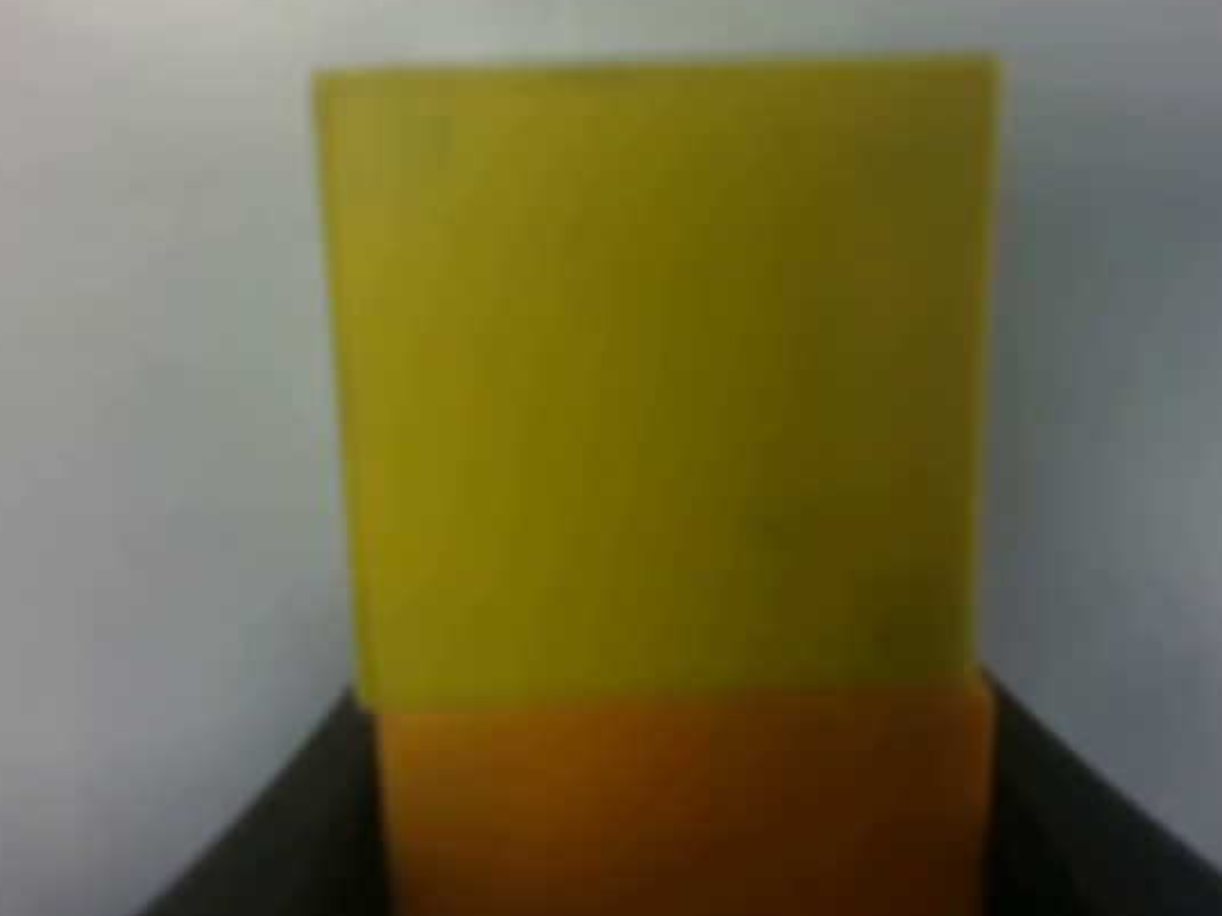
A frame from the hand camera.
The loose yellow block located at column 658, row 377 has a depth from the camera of 4 in.
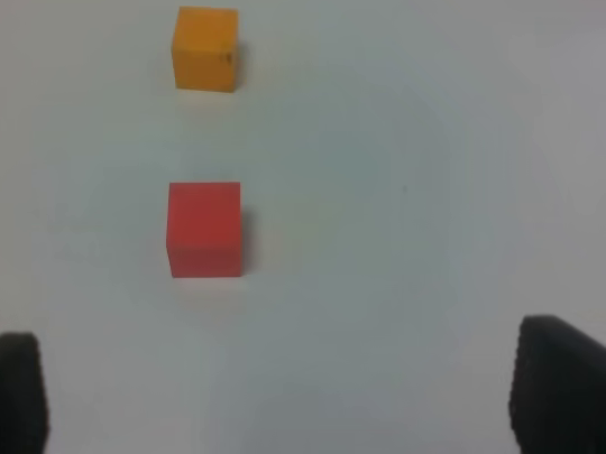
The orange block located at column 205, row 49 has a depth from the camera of 18 in.
